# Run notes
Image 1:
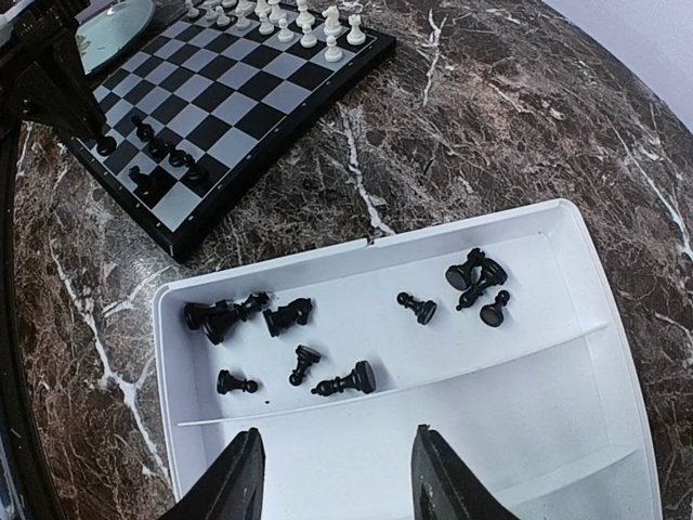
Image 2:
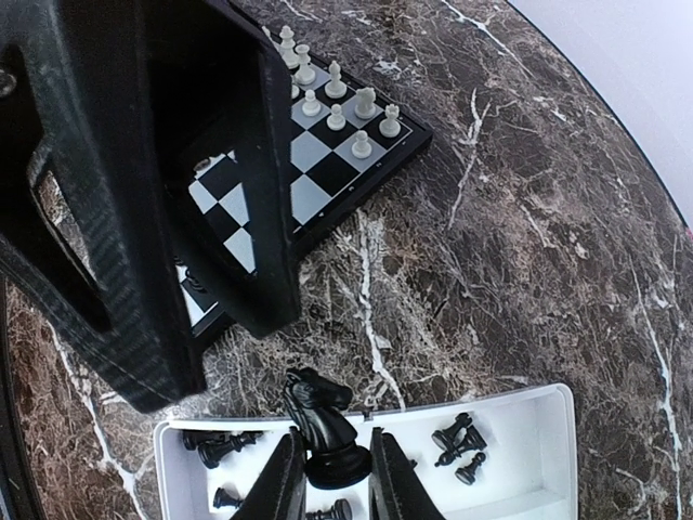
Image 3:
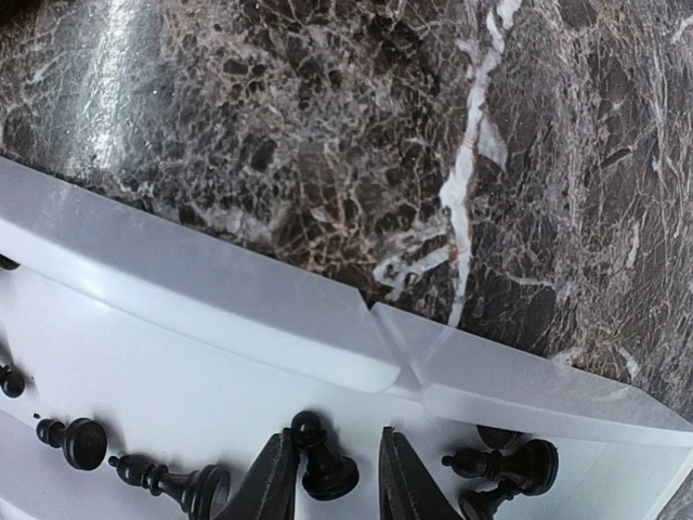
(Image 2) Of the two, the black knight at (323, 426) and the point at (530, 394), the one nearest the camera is the black knight at (323, 426).
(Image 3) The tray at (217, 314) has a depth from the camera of 0.046 metres.
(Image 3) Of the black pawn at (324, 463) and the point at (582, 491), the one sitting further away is the point at (582, 491).
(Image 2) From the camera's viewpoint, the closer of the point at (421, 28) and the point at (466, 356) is the point at (466, 356).
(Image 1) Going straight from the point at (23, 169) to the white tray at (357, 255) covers 0.429 metres.
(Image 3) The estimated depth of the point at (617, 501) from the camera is 0.097 metres.
